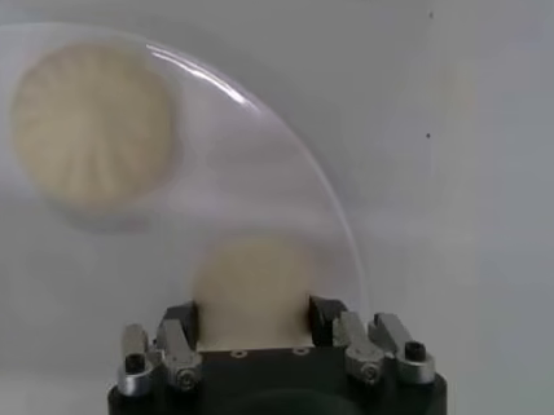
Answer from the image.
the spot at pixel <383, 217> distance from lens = 11.6 in
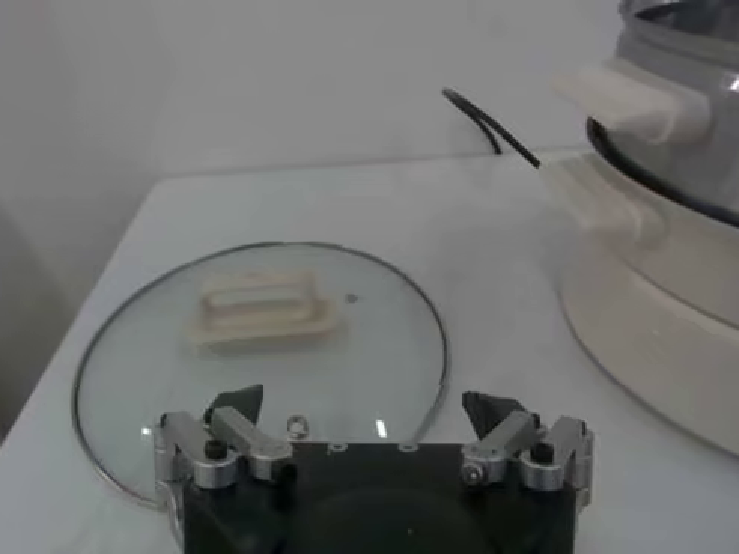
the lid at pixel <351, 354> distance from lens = 14.7 in
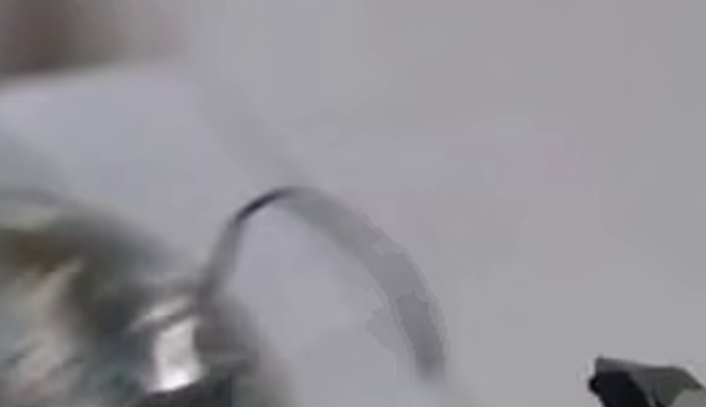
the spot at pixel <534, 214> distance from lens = 20.6 in
